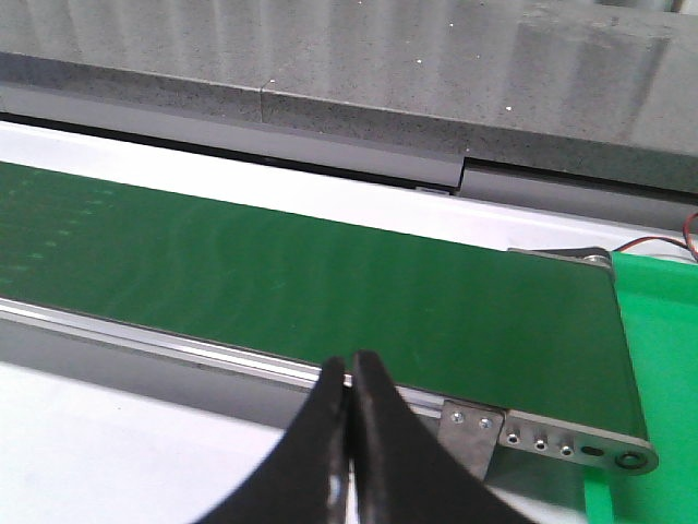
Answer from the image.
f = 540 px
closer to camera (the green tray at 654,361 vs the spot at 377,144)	the green tray at 654,361
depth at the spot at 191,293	14in
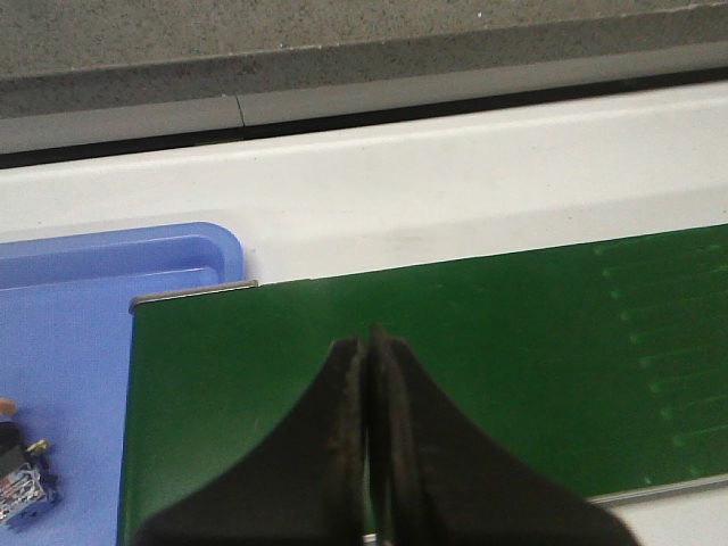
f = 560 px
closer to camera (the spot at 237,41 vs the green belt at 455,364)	the green belt at 455,364
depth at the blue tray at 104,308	16in
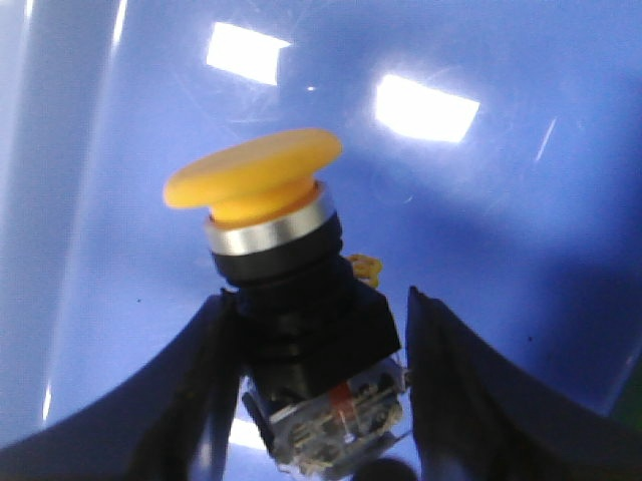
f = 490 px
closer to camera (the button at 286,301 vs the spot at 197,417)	the spot at 197,417
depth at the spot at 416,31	6in
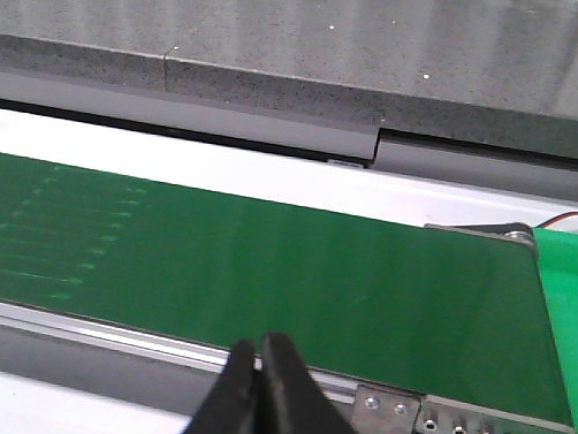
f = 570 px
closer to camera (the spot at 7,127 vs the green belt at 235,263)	the green belt at 235,263
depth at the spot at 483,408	12in
